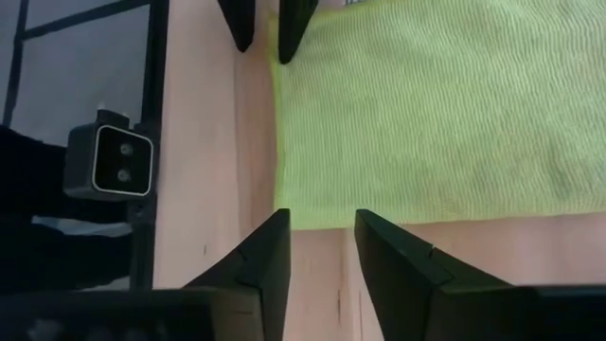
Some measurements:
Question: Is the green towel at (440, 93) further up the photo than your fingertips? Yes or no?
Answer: yes

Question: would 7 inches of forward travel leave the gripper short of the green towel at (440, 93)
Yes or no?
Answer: no

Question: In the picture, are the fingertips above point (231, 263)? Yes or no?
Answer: yes

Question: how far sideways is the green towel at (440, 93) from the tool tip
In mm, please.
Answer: right by 74 millimetres

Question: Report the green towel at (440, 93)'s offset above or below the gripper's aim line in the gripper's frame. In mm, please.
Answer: up by 34 millimetres

